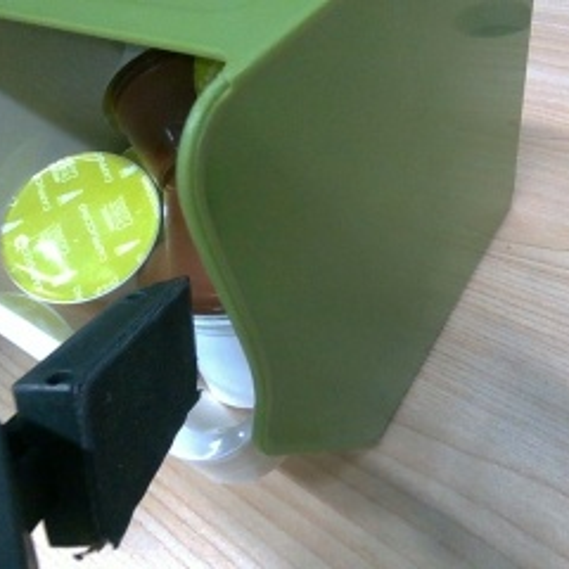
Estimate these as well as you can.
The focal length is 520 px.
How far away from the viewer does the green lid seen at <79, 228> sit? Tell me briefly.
In camera coordinates, the green lid seen at <79, 228> has a depth of 0.164 m.
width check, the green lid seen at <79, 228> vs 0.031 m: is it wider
yes
